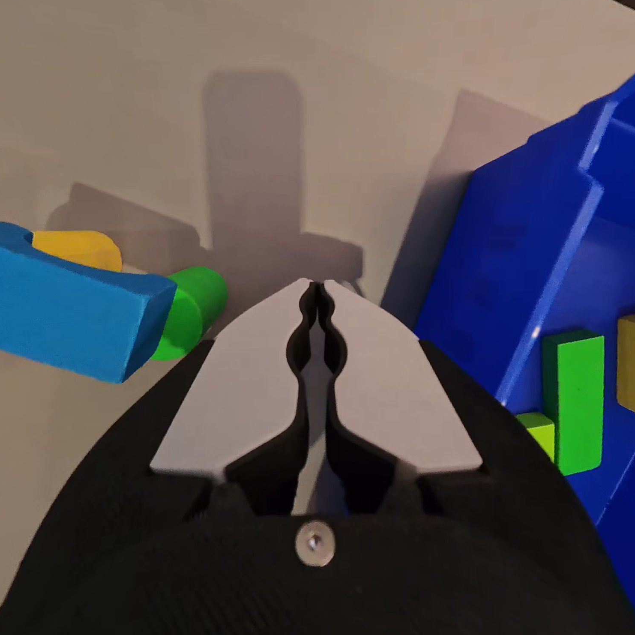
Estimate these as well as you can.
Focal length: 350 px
The z-distance from the camera to pixel <553, 104> is 182 millimeters.
From where the picture was taken, pixel <229, 153> is about 175 millimeters away.
Measured from the camera, pixel <438, 356> is 91 millimeters away.
In the real scene, pixel <400, 211> and pixel <429, 385> are separated by 133 millimeters, point to point.
